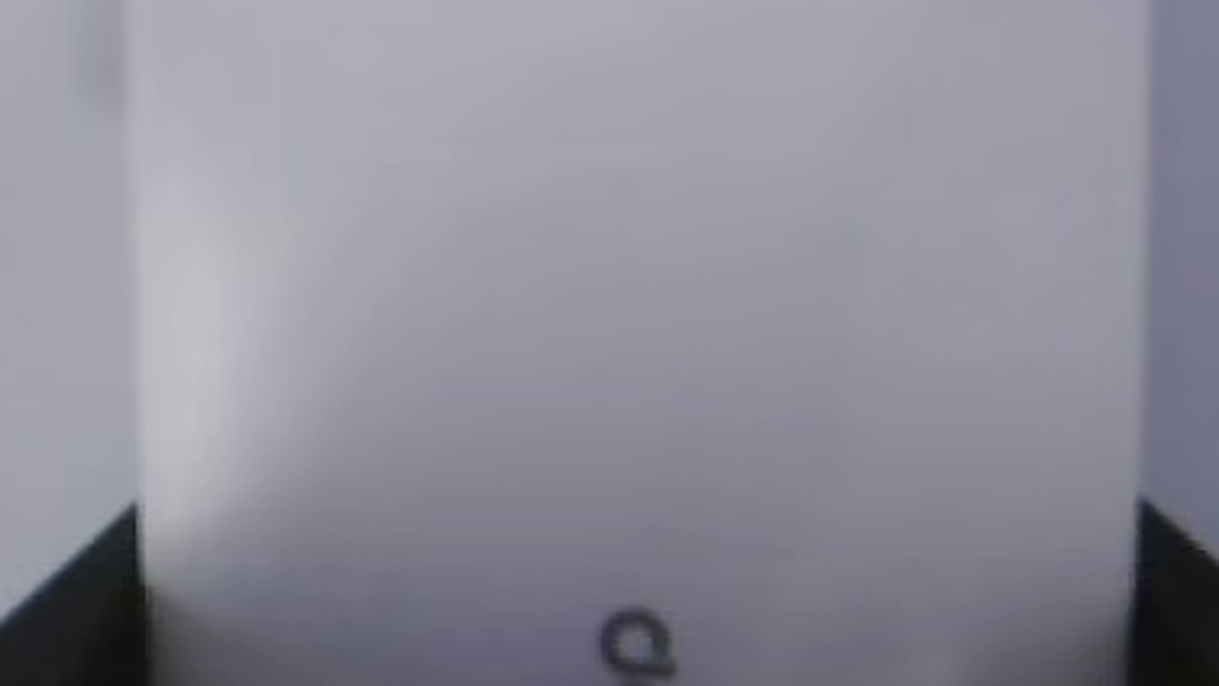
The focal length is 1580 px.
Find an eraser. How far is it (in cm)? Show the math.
Pixel: (638, 338)
Opposite edges: (140, 372), (1139, 372)
Size in the image = 1139 − 140 = 999 px
Physical size ≈ 6.0 cm
Distance = focal length × physical size / size in the image = 1580 × 6.0 / 999 = 9.5 cm
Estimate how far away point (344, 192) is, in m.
0.094
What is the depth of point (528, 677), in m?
0.098
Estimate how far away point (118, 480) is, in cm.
13.0
